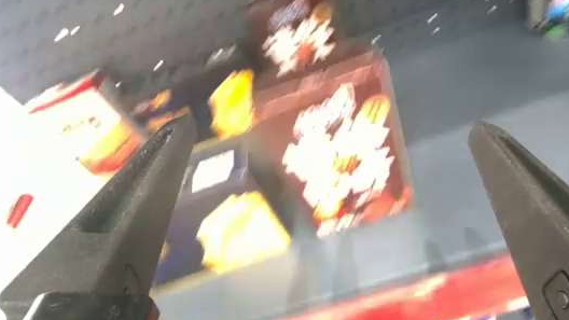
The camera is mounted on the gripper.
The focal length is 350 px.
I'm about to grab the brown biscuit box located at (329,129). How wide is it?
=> 9.1 cm
